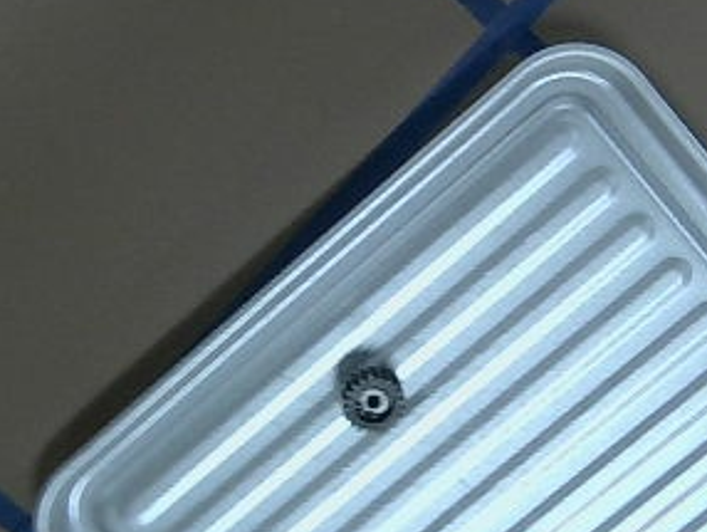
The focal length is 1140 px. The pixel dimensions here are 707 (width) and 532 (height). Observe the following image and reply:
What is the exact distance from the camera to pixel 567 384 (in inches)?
15.41

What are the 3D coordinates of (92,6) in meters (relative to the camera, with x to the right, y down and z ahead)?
(-0.084, -0.084, 0.379)

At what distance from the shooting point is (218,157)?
0.385 metres

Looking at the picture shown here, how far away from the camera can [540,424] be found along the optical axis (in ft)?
1.293

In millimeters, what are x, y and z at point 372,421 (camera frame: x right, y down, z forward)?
(6, 53, 389)

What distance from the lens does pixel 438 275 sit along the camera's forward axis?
38.7cm

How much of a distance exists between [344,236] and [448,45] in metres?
0.071

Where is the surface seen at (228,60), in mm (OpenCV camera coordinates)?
(-41, -67, 380)

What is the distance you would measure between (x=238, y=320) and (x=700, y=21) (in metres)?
0.181

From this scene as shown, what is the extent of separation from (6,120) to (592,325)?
20.8 centimetres

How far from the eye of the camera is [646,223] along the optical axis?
382mm

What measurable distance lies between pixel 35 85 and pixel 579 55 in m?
0.178

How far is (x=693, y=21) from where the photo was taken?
0.373m

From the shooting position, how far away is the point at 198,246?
0.390m

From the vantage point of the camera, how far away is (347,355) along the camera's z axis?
1.285 ft

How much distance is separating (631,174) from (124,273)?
0.174 m

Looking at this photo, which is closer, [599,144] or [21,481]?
[599,144]

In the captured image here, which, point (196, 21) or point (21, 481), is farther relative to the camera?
point (21, 481)

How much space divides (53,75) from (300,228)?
0.311ft

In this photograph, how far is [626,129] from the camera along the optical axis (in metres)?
0.374
